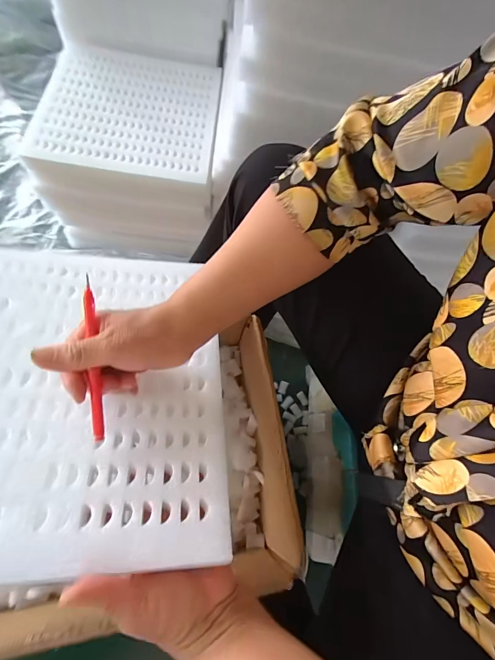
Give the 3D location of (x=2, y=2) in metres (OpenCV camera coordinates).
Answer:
(-0.835, -1.116, 1.133)

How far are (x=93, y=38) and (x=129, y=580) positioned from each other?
101.3 centimetres

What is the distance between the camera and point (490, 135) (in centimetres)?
19.0

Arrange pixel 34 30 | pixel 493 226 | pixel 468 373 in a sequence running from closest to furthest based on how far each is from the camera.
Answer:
1. pixel 493 226
2. pixel 468 373
3. pixel 34 30

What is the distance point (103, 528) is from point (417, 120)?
0.367 meters

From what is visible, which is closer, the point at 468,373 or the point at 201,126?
the point at 468,373

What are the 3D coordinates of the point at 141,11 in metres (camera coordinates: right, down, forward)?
(-0.224, -0.674, 0.703)

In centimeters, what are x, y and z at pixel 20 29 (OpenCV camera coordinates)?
(-76.4, -101.0, 111.9)

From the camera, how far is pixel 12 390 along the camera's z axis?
30.2cm

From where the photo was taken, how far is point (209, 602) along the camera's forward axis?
25.7 centimetres

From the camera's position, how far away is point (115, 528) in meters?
0.253

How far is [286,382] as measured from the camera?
75.9cm

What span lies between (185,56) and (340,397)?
0.844m

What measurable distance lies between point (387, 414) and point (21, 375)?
1.169 feet

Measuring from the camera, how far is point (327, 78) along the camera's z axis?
463 mm

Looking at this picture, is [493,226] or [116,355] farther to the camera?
[116,355]

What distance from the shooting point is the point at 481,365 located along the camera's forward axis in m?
0.211

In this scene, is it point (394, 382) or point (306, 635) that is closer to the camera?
point (394, 382)

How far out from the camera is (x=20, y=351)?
0.330 m

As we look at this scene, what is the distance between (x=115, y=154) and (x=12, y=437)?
21.62 inches

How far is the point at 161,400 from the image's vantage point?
13.05 inches

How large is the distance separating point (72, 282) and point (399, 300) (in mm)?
425

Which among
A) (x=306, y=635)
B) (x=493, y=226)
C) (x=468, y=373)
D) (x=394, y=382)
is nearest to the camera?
(x=493, y=226)
